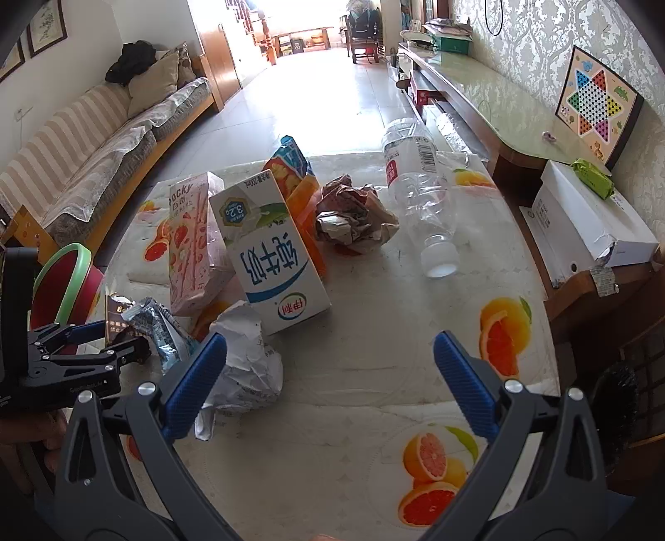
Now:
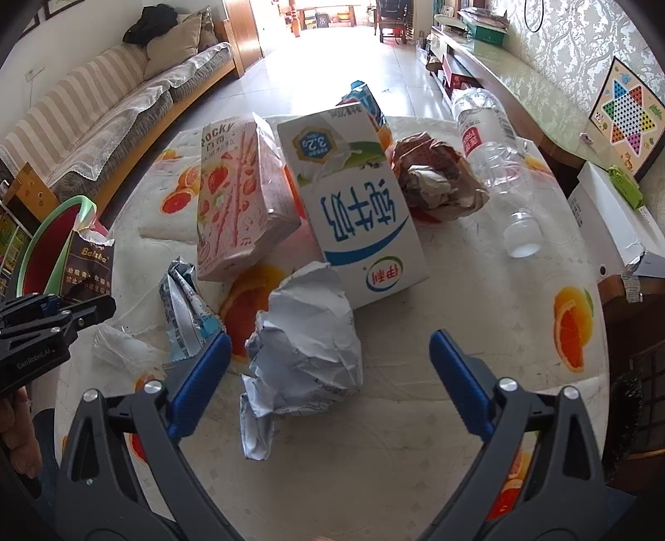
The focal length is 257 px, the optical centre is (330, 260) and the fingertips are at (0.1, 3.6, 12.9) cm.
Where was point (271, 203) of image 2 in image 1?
[213, 258]
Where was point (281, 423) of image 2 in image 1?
[225, 418]
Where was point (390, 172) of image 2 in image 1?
[292, 225]
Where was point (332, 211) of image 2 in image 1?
[249, 262]
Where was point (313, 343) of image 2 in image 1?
[235, 358]
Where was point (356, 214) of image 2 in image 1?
[266, 263]
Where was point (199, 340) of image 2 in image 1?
[188, 353]
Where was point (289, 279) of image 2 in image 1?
[221, 314]
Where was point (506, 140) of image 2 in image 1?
[424, 167]
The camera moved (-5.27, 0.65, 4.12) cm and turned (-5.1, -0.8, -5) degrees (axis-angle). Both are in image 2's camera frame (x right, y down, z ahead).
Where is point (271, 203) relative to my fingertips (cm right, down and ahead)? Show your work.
Match in image 1: (213, 258)
Lens distortion: too large to triangulate
Depth by eye ≈ 14.2 cm
Right of the camera ≈ -3.4 cm
Down from the camera ≈ -3.3 cm
Offset = (right, down, depth) - fingertips = (-3.4, -3.3, 14.2) - (0.1, 3.6, 12.9) = (-3.5, -6.9, 1.3) cm
Between the fingers? no
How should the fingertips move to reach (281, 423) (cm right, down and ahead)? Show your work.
Match in image 1: (225, 418)
Lens distortion: too large to triangulate
Depth by eye ≈ 12.6 cm
Right of the camera ≈ -2.9 cm
Down from the camera ≈ 9.5 cm
Offset = (right, down, depth) - fingertips = (-2.9, 9.5, 12.6) - (0.1, 3.6, 12.9) = (-3.0, 5.9, -0.3) cm
Between the fingers? no
